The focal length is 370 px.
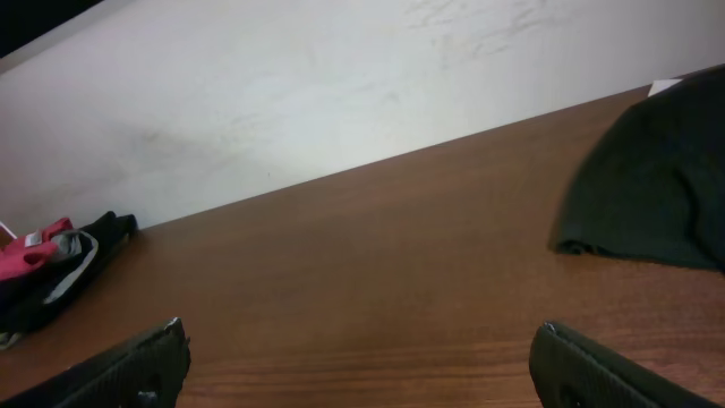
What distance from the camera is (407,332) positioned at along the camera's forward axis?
12.20 inches

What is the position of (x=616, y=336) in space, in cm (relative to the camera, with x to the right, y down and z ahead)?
(17.2, 8.9, 24.3)

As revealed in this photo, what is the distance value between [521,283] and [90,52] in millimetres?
737

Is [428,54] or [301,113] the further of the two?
[301,113]

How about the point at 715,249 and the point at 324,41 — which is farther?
the point at 324,41

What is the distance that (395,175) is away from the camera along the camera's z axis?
0.568 meters

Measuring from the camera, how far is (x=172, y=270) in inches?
22.72

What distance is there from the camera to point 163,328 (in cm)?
8.4

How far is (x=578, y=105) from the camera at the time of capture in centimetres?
54.3

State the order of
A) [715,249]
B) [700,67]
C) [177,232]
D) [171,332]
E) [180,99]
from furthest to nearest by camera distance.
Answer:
[177,232]
[180,99]
[700,67]
[715,249]
[171,332]

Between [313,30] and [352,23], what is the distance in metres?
0.061

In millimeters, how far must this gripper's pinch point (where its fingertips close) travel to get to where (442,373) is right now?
203

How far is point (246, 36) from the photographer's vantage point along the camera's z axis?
565 millimetres

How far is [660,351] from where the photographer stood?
0.740 ft

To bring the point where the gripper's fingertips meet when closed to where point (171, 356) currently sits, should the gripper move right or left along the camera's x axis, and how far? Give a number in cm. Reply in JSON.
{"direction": "left", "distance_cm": 4.4}

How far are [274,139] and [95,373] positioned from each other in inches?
24.10

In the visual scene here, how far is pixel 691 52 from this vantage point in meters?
0.492

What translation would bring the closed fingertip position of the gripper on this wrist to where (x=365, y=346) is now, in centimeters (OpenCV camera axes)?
(0.5, 8.8, 21.8)

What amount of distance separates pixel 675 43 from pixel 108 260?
0.989 meters

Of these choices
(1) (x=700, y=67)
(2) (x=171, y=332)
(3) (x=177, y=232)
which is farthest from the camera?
(3) (x=177, y=232)

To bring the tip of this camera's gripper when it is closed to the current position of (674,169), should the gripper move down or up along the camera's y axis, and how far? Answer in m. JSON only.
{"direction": "up", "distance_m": 0.067}

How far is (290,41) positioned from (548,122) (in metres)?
0.402

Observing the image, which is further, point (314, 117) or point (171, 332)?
point (314, 117)

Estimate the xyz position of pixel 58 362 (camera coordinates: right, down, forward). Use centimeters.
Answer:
(-39.1, 20.7, 47.2)

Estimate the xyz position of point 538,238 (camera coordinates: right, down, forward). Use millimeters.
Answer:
(169, 34, 345)

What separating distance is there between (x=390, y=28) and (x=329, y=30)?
0.298 ft

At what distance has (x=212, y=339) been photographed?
15.62 inches
